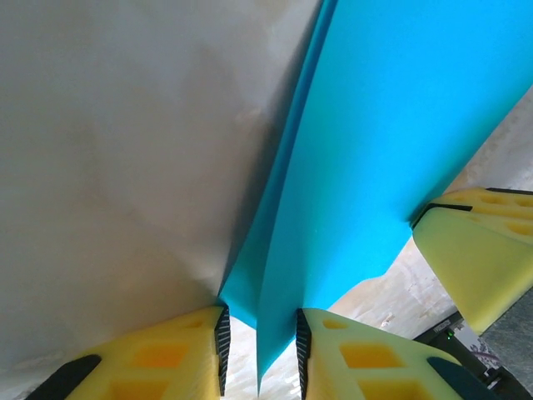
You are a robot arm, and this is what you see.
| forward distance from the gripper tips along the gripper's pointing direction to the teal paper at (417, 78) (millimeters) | 10 |
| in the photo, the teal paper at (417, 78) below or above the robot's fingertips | above |
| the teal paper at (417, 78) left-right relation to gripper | right |
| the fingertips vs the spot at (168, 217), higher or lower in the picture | lower |
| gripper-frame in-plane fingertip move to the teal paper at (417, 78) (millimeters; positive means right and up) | (35, 65) |
